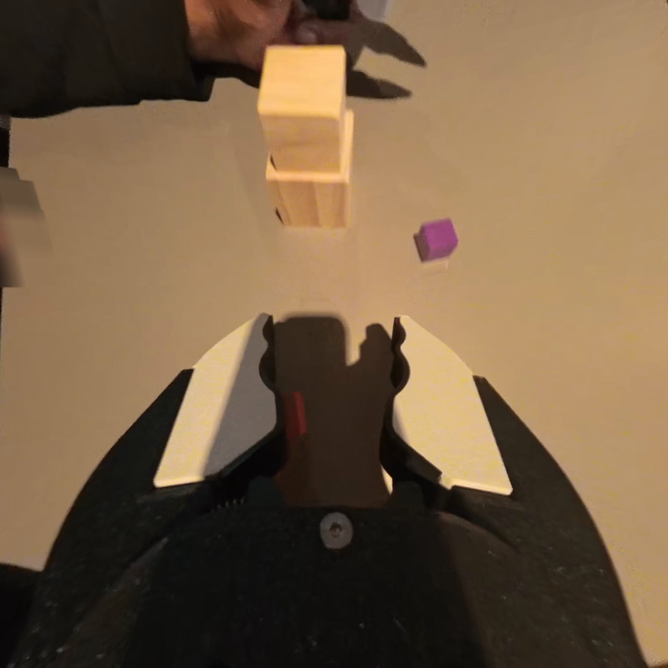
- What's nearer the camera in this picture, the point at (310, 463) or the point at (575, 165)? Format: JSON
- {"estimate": "point at (310, 463)"}
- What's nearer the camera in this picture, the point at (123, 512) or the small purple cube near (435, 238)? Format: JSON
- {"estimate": "point at (123, 512)"}
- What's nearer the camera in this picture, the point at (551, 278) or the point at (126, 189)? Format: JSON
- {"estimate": "point at (551, 278)"}
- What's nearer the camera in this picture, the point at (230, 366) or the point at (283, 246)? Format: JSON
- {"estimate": "point at (230, 366)"}
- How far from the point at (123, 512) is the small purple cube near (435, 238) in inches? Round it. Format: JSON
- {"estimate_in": 8}
